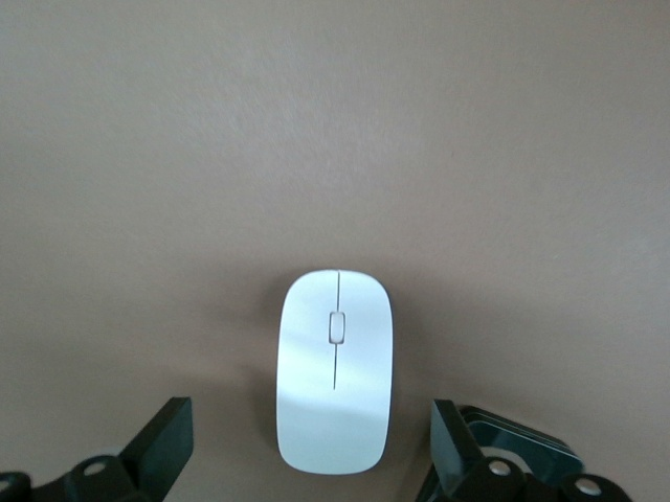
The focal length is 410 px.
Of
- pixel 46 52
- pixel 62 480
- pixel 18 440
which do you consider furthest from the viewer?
pixel 18 440

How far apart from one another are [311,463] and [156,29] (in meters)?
0.239

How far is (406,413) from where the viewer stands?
0.760 ft

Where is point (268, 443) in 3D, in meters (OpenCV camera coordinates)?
(-0.040, 0.109, 0.233)

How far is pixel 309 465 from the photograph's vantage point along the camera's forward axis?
0.705 feet

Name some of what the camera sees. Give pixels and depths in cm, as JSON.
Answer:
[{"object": "mouse", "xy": [335, 370], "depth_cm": 20.6}]

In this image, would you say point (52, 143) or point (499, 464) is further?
point (52, 143)

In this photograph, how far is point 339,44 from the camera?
0.679 feet

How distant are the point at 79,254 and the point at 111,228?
0.92 inches

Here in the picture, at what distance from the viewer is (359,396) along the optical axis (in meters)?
0.208

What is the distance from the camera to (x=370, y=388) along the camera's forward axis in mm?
208

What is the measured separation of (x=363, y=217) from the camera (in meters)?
0.218

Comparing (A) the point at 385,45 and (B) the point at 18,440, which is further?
(B) the point at 18,440

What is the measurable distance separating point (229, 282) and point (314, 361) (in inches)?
2.48

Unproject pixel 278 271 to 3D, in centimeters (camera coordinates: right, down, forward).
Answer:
(-3.2, 0.9, 22.1)

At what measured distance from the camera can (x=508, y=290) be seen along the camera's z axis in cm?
22.4

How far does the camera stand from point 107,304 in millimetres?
221

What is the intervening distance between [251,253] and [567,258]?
174 millimetres
